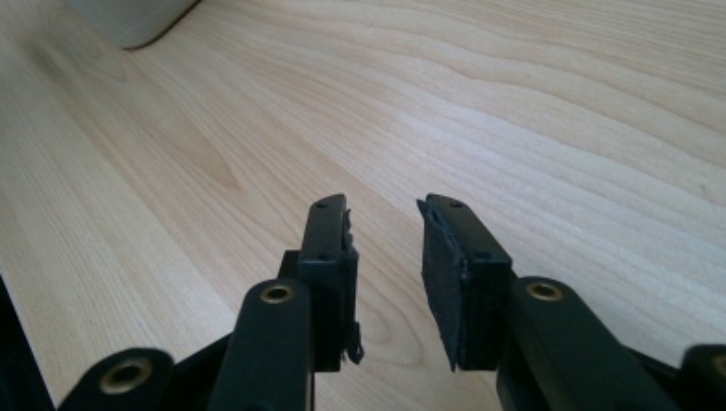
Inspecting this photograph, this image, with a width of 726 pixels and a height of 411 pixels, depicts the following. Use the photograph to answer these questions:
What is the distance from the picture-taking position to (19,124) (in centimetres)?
27.4

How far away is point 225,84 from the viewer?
23.0cm

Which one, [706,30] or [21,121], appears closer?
[706,30]

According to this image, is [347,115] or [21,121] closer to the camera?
[347,115]

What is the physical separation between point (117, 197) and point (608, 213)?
0.754 ft

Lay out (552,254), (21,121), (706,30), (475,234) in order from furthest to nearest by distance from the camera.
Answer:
(21,121) → (706,30) → (552,254) → (475,234)

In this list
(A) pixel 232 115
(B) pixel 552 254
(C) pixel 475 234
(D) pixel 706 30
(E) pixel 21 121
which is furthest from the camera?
(E) pixel 21 121

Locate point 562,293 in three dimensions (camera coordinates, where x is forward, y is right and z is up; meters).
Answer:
(0.071, 0.034, -0.015)

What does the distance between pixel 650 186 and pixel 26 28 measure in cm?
47.0

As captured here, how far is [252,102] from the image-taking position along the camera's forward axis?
8.50 inches

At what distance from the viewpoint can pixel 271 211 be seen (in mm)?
181

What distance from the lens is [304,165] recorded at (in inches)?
7.40

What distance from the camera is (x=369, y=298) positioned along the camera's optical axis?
0.497ft

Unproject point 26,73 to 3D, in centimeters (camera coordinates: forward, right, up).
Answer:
(30.5, -26.5, 10.5)

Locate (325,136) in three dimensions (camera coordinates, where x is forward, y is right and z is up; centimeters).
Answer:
(19.2, -1.8, 3.3)

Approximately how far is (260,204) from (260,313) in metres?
0.124

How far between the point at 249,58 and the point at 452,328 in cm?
20.8

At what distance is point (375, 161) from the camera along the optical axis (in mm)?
178

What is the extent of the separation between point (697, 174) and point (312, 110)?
0.158 m

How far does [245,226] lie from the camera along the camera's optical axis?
0.593ft

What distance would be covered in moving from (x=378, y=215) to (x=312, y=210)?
7.3 cm

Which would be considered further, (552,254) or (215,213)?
(215,213)

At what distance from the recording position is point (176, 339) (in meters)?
0.165
